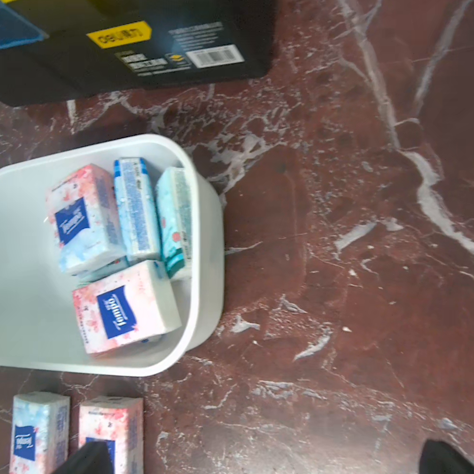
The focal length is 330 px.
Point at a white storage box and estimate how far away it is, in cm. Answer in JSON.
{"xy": [23, 328], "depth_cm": 32.8}
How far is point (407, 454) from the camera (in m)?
0.229
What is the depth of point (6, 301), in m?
0.325
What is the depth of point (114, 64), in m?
0.281
